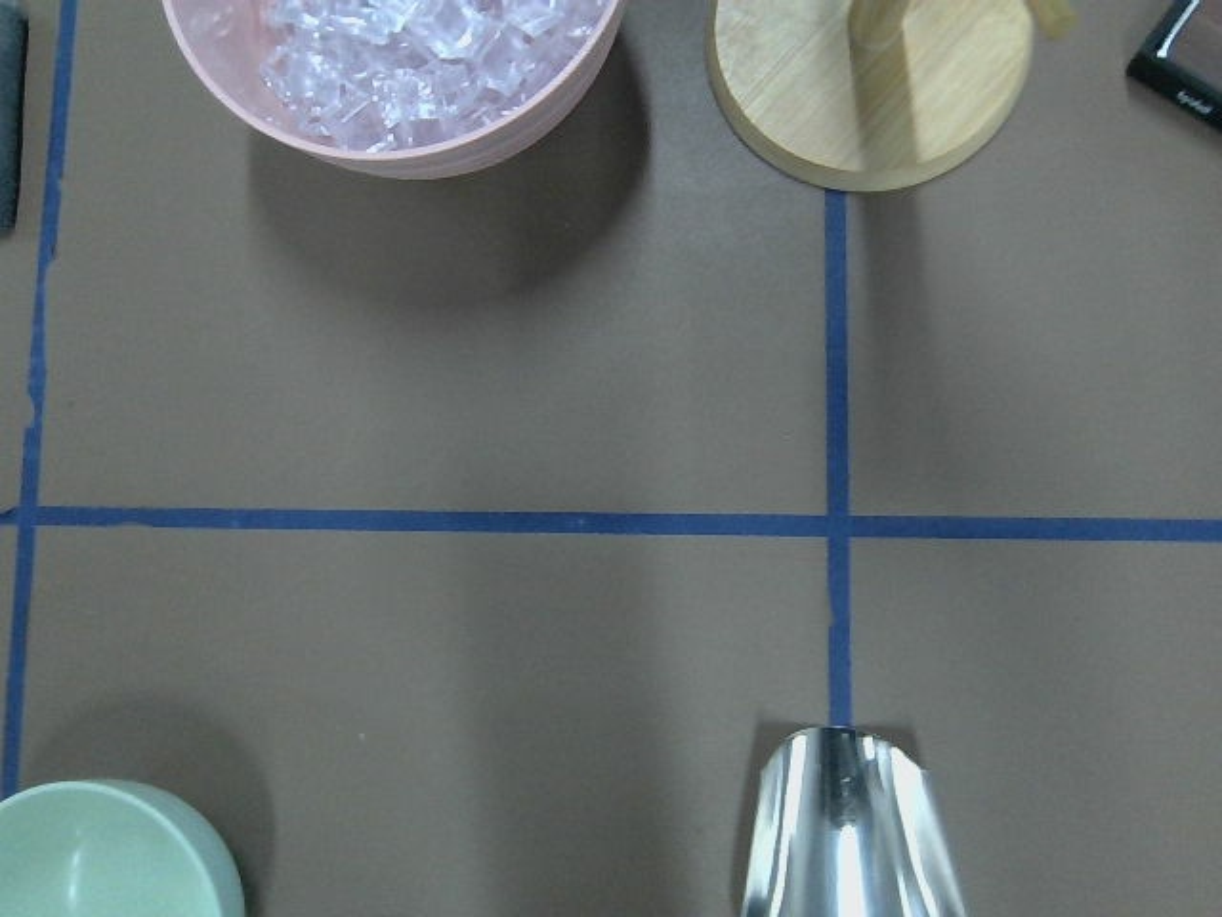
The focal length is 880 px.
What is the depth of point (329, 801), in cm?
41.9
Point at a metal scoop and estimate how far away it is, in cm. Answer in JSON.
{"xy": [846, 841], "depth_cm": 37.7}
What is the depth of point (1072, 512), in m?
0.398
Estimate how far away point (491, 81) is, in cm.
40.0
